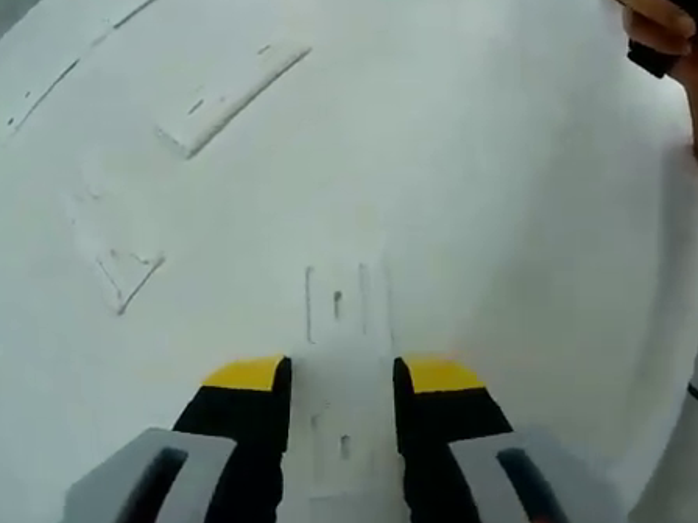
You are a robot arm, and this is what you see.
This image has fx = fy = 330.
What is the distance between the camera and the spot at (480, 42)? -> 18.9 cm
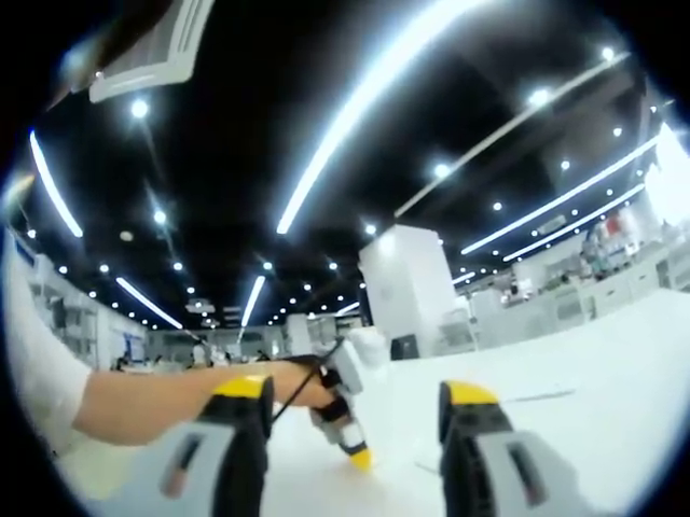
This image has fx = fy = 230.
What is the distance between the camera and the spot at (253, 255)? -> 360.1 cm
